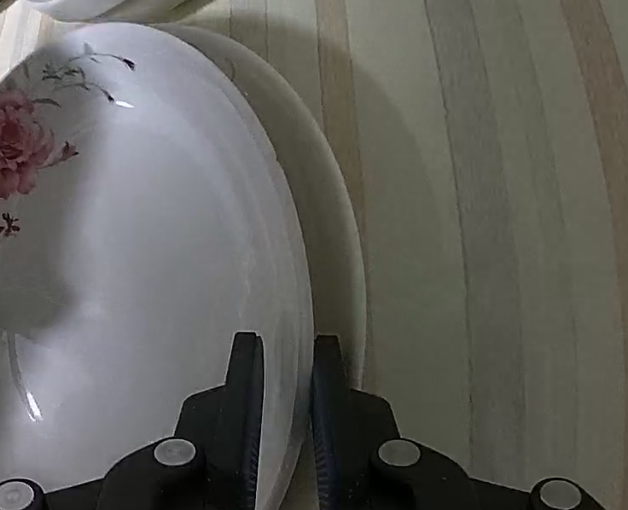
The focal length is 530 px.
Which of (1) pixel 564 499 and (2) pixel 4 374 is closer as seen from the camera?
(1) pixel 564 499

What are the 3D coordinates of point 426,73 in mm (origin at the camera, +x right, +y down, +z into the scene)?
(37, -57, 159)

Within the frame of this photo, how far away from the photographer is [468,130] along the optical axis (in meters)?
0.152

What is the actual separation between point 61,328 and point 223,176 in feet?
0.296

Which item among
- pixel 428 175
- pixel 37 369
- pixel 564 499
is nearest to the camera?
pixel 564 499

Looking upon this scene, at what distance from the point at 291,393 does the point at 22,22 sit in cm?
29.5

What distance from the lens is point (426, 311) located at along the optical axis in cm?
15.3

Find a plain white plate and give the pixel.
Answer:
(333,199)

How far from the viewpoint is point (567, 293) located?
136 millimetres

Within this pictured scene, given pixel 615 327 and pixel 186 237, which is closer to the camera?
pixel 615 327

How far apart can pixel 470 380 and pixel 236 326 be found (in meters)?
0.070

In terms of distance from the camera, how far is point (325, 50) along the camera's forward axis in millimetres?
175

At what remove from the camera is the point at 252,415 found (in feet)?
0.289

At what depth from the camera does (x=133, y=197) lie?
0.573ft

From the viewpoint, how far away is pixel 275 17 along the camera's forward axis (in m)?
0.186

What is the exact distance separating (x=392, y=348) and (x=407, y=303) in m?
0.014

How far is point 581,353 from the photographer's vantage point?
13.3 cm

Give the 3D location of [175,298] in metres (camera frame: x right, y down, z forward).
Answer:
(-0.044, 0.014, 0.164)
